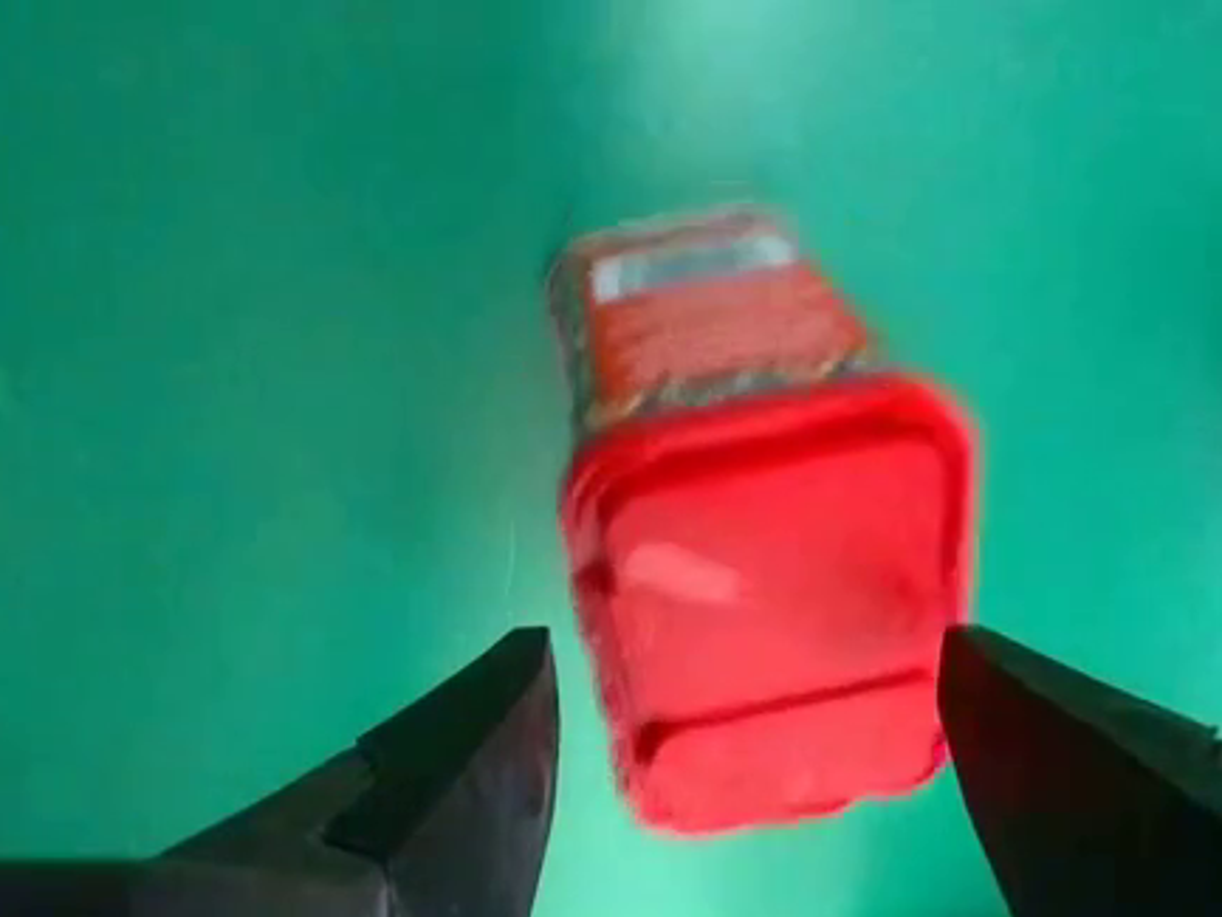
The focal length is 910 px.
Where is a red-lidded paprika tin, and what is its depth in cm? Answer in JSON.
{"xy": [771, 469], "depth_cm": 10.1}
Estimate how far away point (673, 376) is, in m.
0.11
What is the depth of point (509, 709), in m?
0.08
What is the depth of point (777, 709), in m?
0.12
